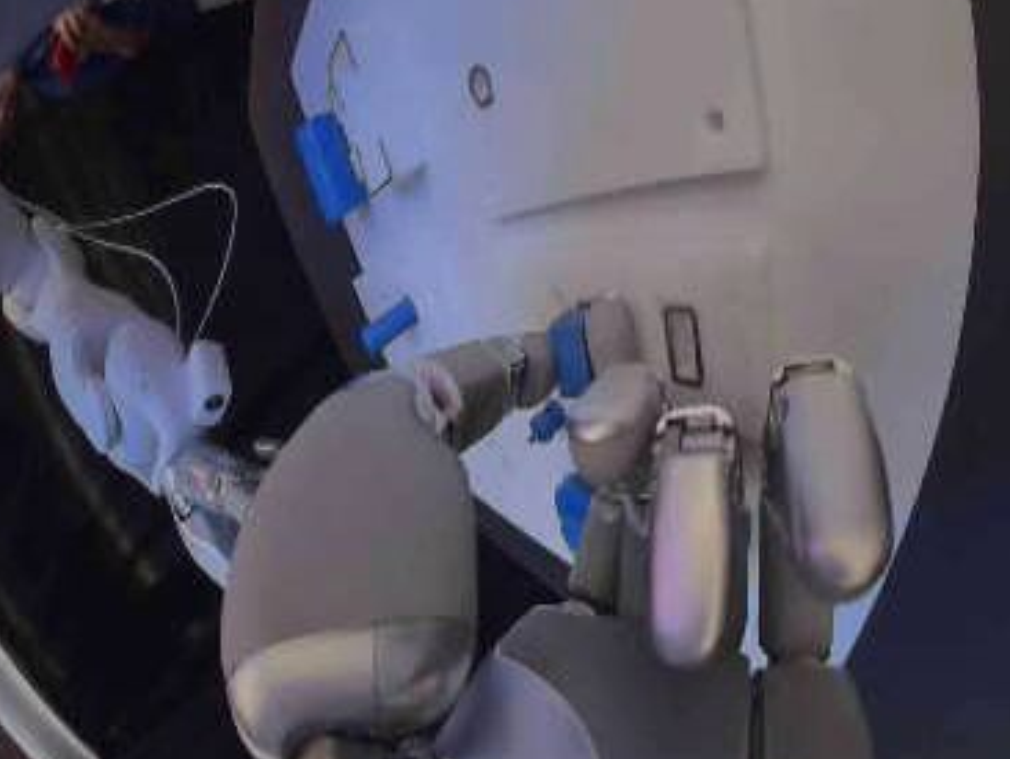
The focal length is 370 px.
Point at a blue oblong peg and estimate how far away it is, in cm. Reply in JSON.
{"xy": [324, 144], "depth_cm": 19.5}
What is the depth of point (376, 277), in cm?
27.7
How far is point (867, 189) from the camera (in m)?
0.063
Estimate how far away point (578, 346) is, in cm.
12.7
